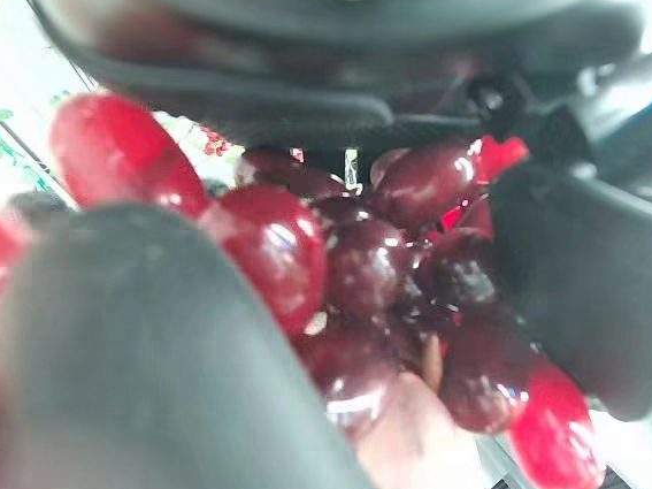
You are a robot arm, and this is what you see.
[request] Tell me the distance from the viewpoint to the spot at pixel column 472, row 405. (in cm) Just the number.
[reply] 8.2
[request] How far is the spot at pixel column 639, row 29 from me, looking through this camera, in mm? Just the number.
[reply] 46
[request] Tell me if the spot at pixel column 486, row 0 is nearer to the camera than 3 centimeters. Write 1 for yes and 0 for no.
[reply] 0
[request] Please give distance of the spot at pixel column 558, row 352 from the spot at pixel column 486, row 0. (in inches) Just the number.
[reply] 2.8
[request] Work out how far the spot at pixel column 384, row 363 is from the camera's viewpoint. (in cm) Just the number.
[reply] 8.1
